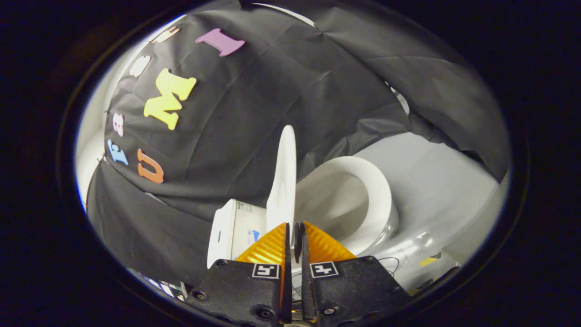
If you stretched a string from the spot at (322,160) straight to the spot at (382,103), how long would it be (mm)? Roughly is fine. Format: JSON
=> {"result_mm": 704}
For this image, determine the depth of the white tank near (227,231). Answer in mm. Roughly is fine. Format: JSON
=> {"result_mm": 427}
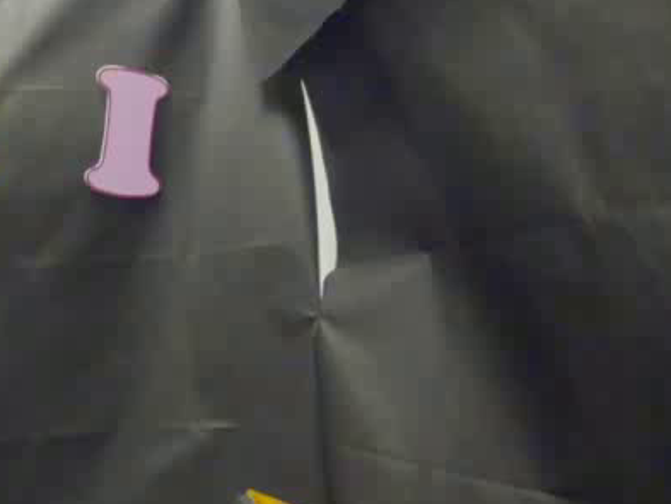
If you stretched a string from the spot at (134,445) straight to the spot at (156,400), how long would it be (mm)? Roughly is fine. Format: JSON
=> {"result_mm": 124}
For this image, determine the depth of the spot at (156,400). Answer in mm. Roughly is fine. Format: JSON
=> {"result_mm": 1061}
